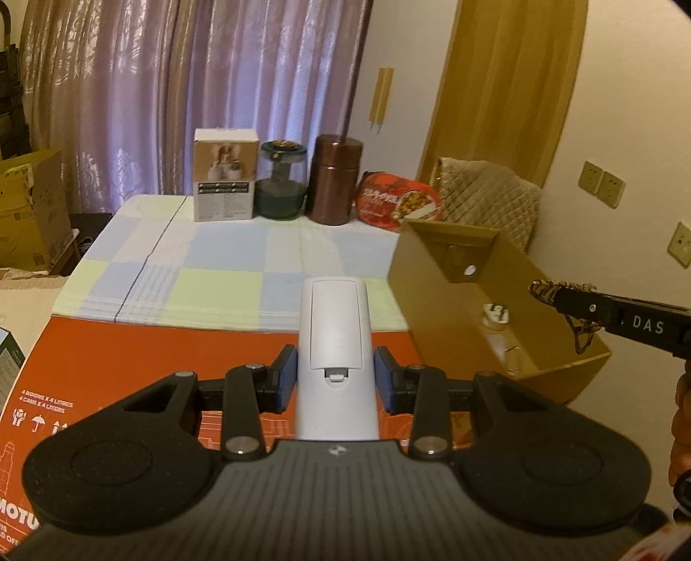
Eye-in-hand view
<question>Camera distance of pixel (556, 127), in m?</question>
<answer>about 0.817 m</answer>
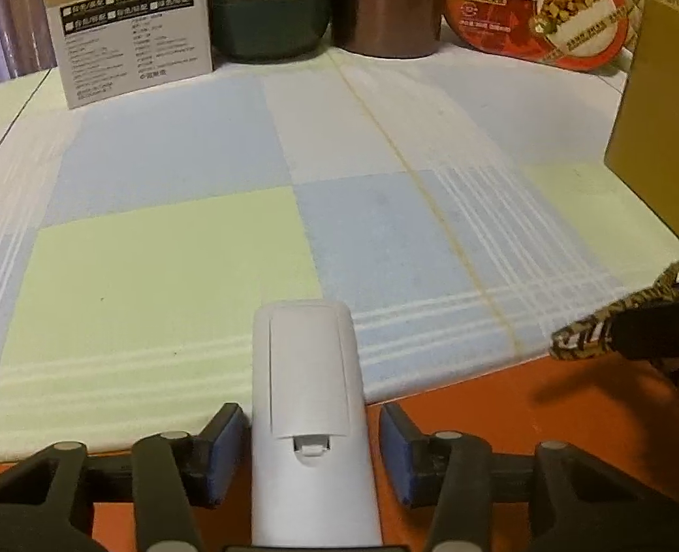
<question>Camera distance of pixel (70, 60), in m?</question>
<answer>about 0.323 m</answer>
